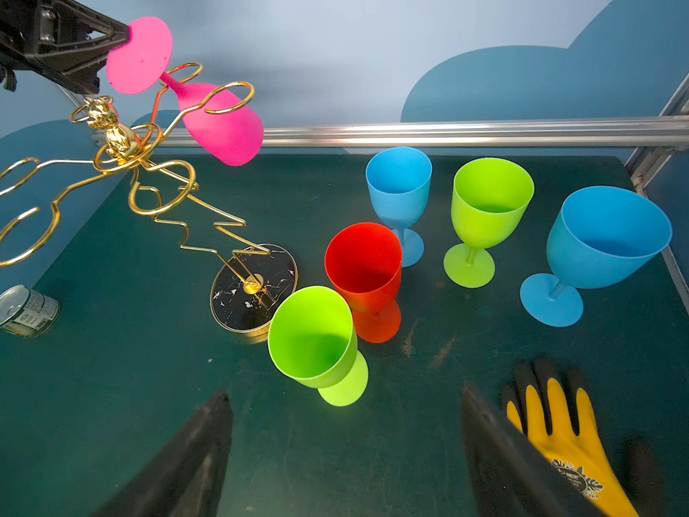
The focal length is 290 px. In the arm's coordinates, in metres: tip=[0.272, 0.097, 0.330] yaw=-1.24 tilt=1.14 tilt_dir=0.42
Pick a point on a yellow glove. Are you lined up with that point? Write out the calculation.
Yellow glove: pixel (573, 451)
Spot straight below the gripper: (388, 456)
Gap right in the picture: about 0.183 m
Gap up in the picture: about -0.002 m
Picture right, in the arm's axes = (cos(yaw), sin(yaw)) = (cos(-1.24), sin(-1.24)) = (0.325, -0.946)
Picture up, in the arm's axes = (-sin(yaw), cos(yaw)) = (0.946, 0.325)
Move = gap right * picture right + gap up * picture up = 0.183 * (0.325, -0.946) + (-0.002) * (0.946, 0.325) = (0.058, -0.174) m
Goal = tip + move = (0.272, 0.097) + (0.058, -0.174) = (0.330, -0.077) m
Length of the move = sqrt(0.058^2 + (-0.174)^2) = 0.183 m
Lined up (within 0.02 m)? 0.183 >= 0.02, so no
